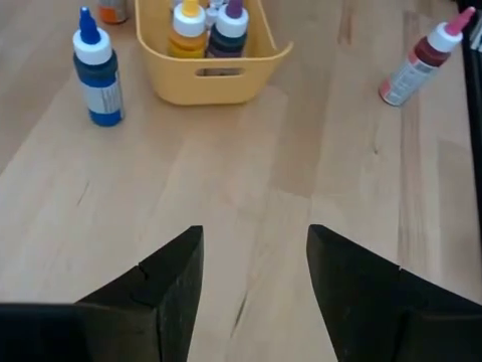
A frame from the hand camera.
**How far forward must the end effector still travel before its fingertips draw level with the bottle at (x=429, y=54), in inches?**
Around 10.6 in forward.

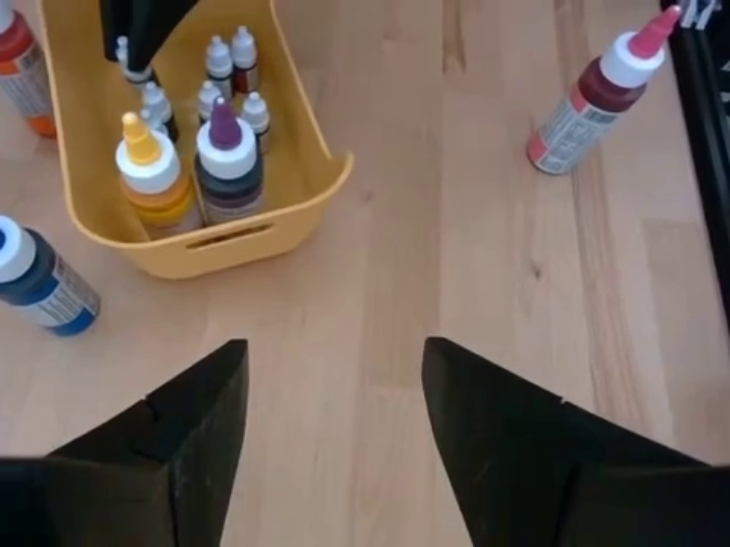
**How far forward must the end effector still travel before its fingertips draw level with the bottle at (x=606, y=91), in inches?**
Around 8.0 in forward.

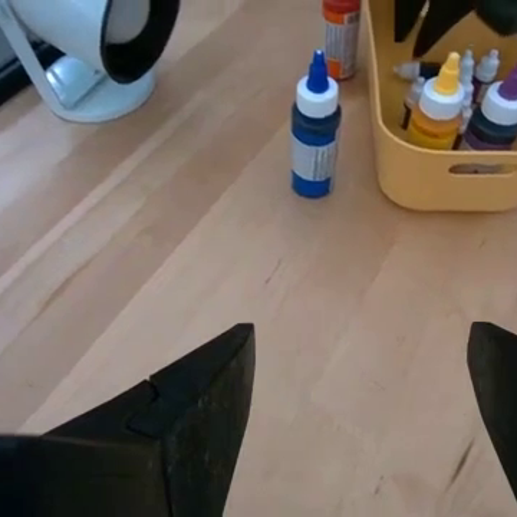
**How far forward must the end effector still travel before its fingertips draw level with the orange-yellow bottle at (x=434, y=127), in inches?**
Around 9.3 in forward.

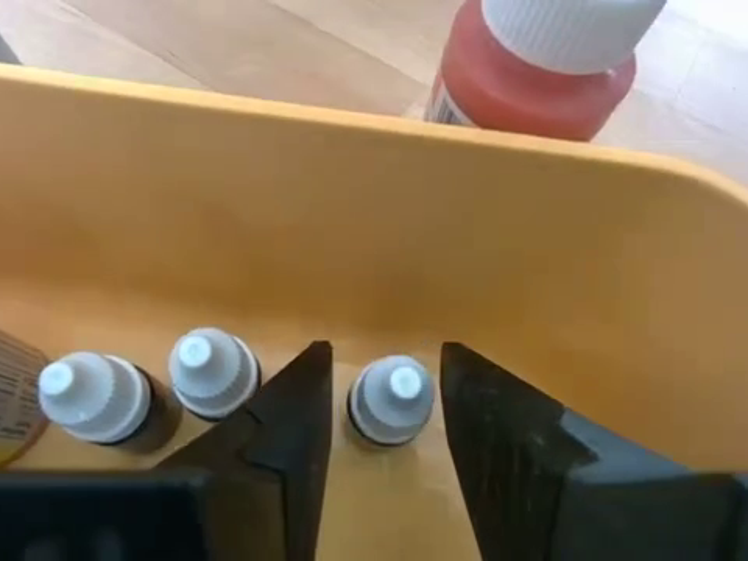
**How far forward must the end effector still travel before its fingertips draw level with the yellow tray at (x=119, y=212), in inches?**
Around 0.4 in forward.

